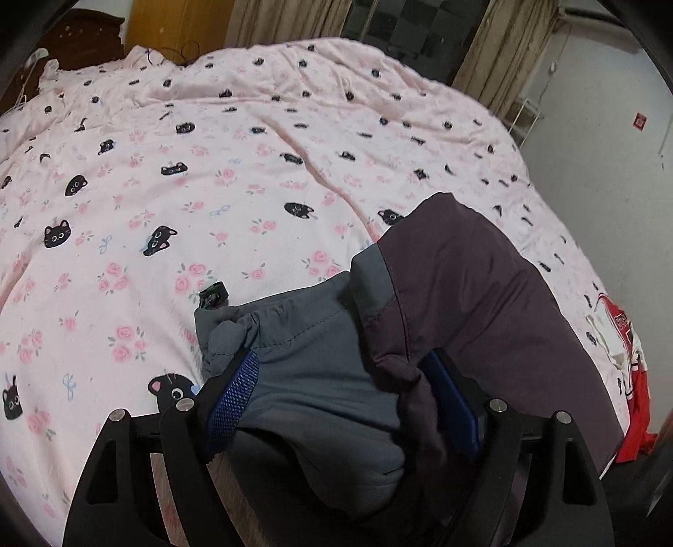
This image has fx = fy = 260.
> Pick the farther one: the point at x=209, y=100 or the pink cat-print bedcover seen at x=209, y=202. Use a full sentence.
Comparing the pink cat-print bedcover seen at x=209, y=202 and the point at x=209, y=100, the more distant object is the point at x=209, y=100.
> How far is the point at x=314, y=363 located from the pink cat-print bedcover seen at x=209, y=202 (cm)? A rough figure will do. Use a full sentence.
The segment joining the point at x=314, y=363 and the pink cat-print bedcover seen at x=209, y=202 has a length of 17 cm.
> Along the viewing direction, how far away is the point at x=150, y=140 (cm)? A rough figure will do. Use a full sentence.
Along the camera's viewing axis, the point at x=150, y=140 is 25 cm out.
